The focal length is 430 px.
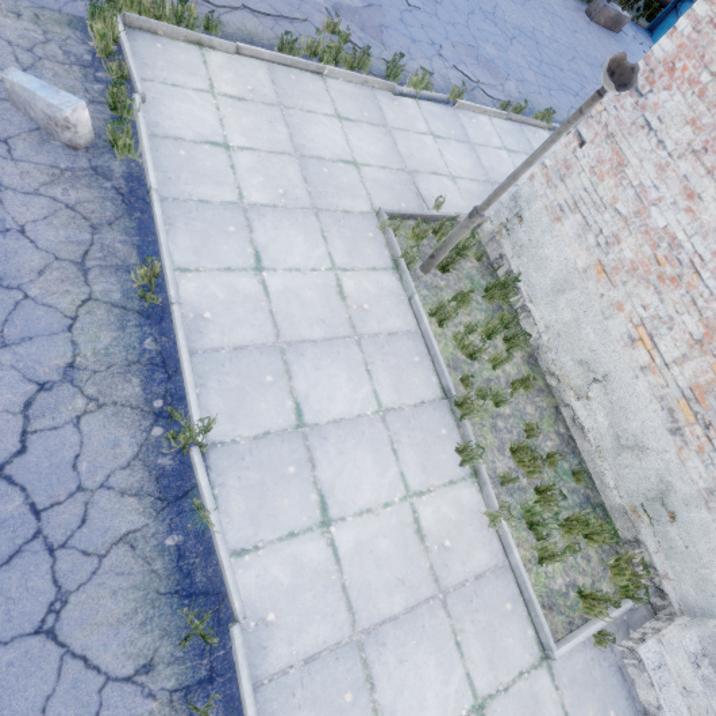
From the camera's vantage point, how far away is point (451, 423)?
5.44 m

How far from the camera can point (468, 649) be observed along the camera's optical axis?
431 centimetres

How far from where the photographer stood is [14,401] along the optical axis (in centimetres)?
364

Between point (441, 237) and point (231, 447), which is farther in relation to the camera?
point (441, 237)

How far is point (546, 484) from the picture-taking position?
566cm

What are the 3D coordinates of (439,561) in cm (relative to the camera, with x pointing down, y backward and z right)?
(217, -459, 88)

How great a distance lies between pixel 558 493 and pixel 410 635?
2435 mm

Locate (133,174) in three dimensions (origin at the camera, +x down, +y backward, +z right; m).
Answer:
(-2.12, -5.06, -2.61)

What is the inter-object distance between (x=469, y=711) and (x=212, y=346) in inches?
171

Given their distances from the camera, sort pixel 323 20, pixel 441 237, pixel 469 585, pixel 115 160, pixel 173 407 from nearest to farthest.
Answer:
pixel 173 407 < pixel 469 585 < pixel 115 160 < pixel 441 237 < pixel 323 20

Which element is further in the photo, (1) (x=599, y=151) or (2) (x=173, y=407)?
(1) (x=599, y=151)

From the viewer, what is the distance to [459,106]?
8997 millimetres

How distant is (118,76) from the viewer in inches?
218

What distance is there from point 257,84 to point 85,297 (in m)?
4.49

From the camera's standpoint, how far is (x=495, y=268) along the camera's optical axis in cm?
719

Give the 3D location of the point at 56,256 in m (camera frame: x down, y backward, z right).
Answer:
(-1.00, -4.30, -2.97)

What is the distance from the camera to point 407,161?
24.5 ft

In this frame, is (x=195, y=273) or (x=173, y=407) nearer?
(x=173, y=407)

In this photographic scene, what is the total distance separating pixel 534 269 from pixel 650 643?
4944 millimetres

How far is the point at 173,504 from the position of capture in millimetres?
3794

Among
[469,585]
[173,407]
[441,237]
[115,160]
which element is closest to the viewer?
[173,407]

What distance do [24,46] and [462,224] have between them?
5.67 metres

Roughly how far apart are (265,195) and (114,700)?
5.37 metres
